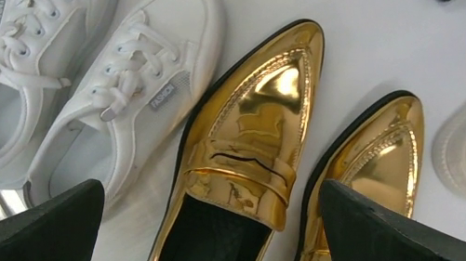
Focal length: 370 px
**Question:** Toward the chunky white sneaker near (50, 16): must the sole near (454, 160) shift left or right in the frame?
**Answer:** left

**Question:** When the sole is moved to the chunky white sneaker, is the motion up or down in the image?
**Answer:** up

